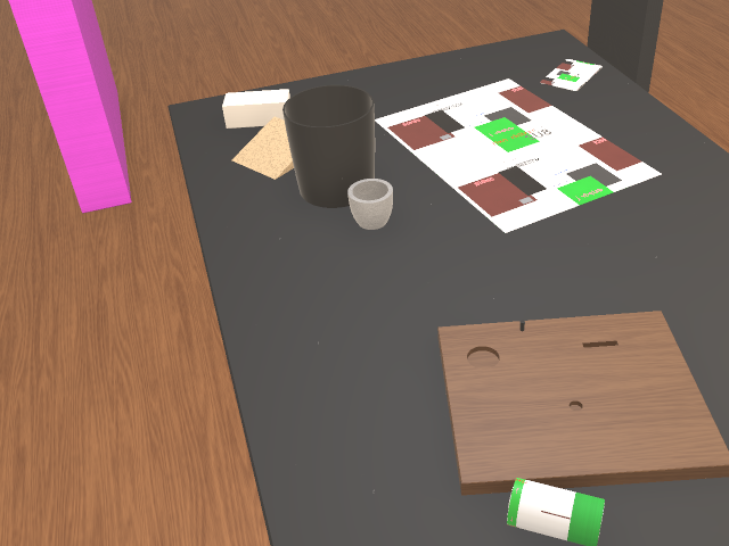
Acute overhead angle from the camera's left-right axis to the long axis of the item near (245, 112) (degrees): 0 deg
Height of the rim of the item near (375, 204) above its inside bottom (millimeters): 31 mm
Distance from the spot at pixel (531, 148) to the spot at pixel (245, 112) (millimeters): 367 mm
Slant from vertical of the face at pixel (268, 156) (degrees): 72 deg
